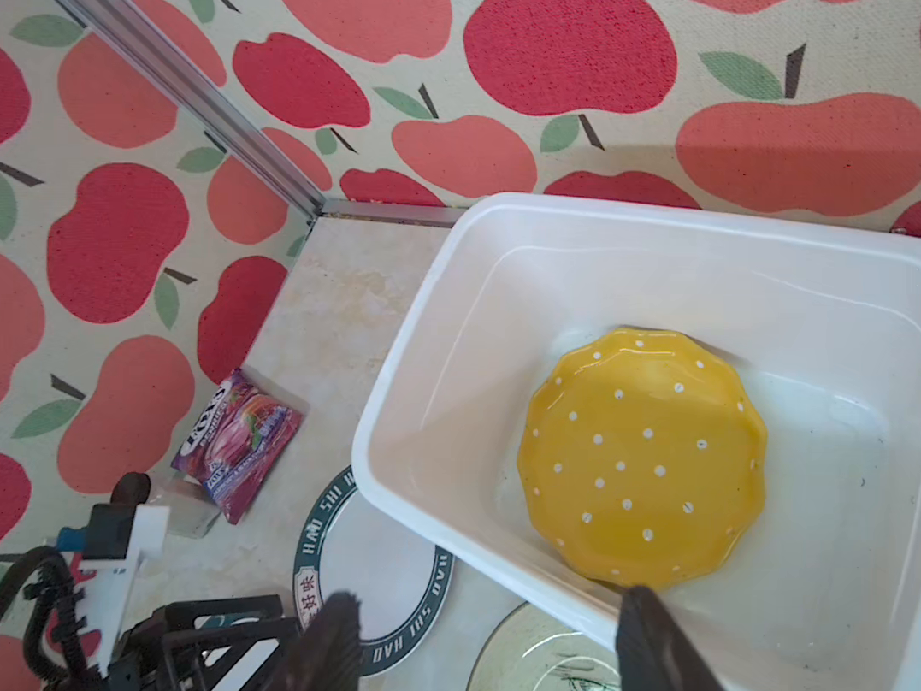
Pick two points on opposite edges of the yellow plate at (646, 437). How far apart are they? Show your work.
True size: about 18.8 cm
Edge pixels: (519, 453), (763, 461)
Apparent size = sqrt((763 - 519)^2 + (461 - 453)^2) = 244 px
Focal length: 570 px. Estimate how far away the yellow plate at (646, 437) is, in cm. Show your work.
Distance from the camera = focal length * true size / apparent size = 570 * 18.8 / 244 = 43.9 cm
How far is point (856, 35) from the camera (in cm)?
38.1
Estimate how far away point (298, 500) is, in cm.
62.4
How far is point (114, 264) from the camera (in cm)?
69.0
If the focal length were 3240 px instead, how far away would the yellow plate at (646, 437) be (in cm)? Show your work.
Distance from the camera = focal length * true size / apparent size = 3240 * 18.8 / 244 = 249.6 cm
